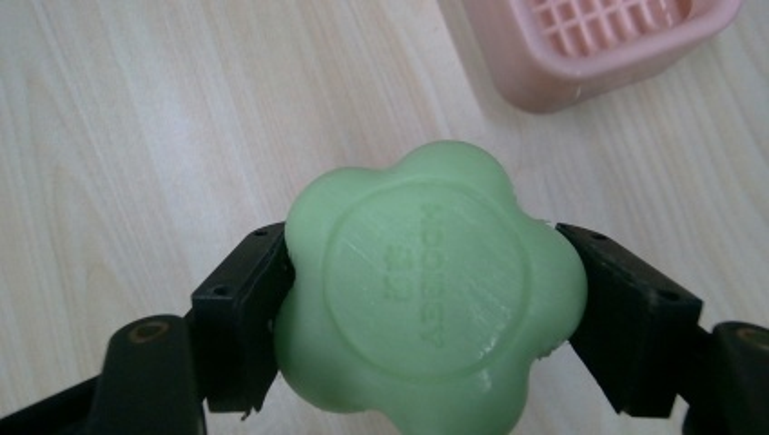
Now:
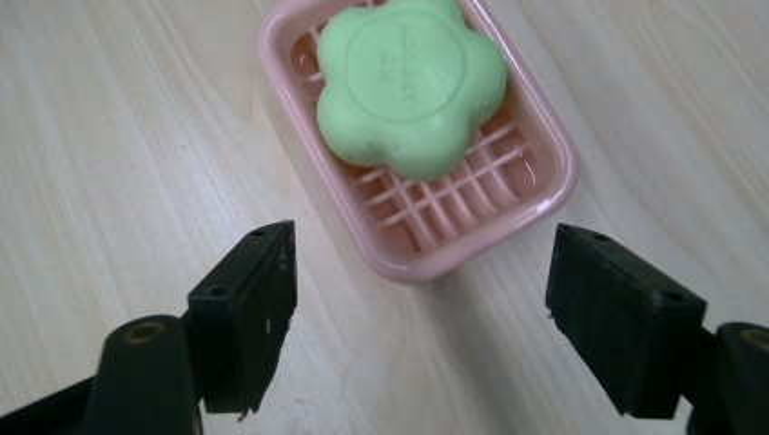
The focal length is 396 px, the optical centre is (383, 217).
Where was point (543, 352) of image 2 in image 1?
[649, 191]
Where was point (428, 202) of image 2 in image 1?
[578, 21]
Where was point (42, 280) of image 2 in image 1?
[140, 57]
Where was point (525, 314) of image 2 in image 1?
[637, 155]
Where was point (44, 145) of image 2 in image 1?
out of view
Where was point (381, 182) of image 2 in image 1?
out of view
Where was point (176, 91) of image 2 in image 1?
out of view
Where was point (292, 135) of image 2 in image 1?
out of view
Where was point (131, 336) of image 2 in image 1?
on the gripper
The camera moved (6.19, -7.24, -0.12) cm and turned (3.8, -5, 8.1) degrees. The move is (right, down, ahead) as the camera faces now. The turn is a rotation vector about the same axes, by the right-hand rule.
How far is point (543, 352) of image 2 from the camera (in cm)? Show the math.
In image 1: (649, 191)
Lens distortion: small
With the camera's turn undone = (649, 191) rotated by (-3.8, 5, -8.1) degrees = (696, 174)
Shift in y = 174 − 352 = -178 px
Pixels from centre = 174 − 217 = -43 px
Depth = (focal length × move down − pixels from centre × move ahead) ÷ shift = (396 × (-7.24) − (-43) × (-0.12)) ÷ (-178) = (-2867.04 − 5.16) ÷ (-178) = -2872.2 ÷ (-178) = 16.1 cm
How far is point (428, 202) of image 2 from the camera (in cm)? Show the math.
In image 1: (578, 21)
Lens distortion: small
With the camera's turn undone = (578, 21) rotated by (-3.8, 5, -8.1) degrees = (587, 17)
Shift in y = 17 − 202 = -185 px
Pixels from centre = 17 − 217 = -200 px
Depth = (focal length × move down − pixels from centre × move ahead) ÷ shift = (396 × (-7.24) − (-200) × (-0.12)) ÷ (-185) = (-2867.04 − 24) ÷ (-185) = -2891.04 ÷ (-185) = 15.6 cm
